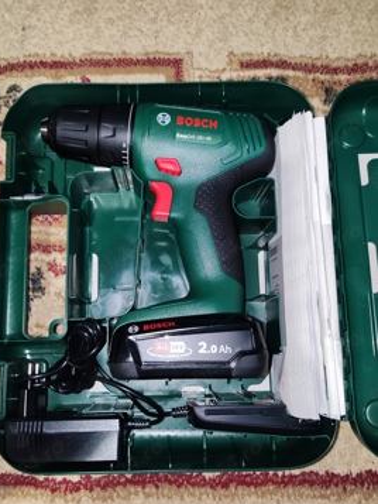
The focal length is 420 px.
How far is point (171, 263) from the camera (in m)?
0.29
